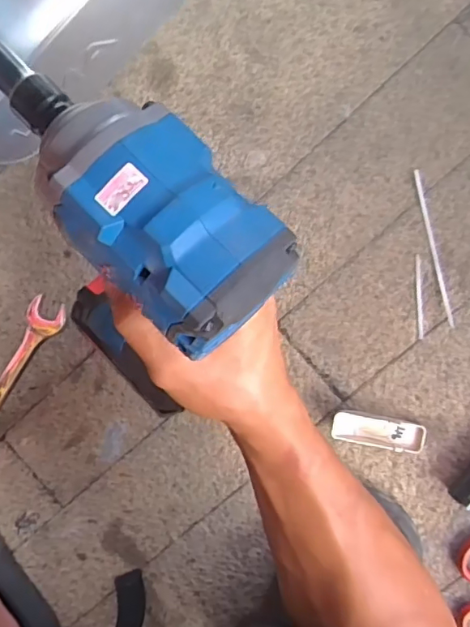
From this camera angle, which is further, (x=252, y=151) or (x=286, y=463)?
(x=252, y=151)

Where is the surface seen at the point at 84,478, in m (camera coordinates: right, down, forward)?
(-0.156, 0.171, 0.538)

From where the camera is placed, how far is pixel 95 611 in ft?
1.796

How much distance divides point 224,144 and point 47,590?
0.496 metres

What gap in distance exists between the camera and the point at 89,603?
548mm

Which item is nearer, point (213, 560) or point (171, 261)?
point (171, 261)

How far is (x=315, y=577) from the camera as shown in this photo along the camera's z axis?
29.4 cm

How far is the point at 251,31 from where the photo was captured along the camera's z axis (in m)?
0.480

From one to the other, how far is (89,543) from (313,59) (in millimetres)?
528

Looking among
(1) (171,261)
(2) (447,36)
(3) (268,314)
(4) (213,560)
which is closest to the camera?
(1) (171,261)

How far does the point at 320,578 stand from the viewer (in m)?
0.293

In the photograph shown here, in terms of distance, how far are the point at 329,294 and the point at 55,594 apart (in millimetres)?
426

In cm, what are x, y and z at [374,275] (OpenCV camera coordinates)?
(13.1, -3.6, 48.2)

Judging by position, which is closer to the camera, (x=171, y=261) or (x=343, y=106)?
(x=171, y=261)

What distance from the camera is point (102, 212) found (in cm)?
18.3

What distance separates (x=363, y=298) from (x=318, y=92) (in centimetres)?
19.6

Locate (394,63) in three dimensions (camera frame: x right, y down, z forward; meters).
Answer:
(0.144, -0.225, 0.465)

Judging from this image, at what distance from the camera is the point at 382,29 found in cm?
46.4

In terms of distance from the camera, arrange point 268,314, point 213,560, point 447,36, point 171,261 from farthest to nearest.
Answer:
1. point 213,560
2. point 447,36
3. point 268,314
4. point 171,261

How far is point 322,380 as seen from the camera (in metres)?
0.500

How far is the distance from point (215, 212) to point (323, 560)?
210 mm

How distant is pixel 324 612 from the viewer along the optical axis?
0.972ft

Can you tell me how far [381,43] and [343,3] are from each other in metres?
0.050
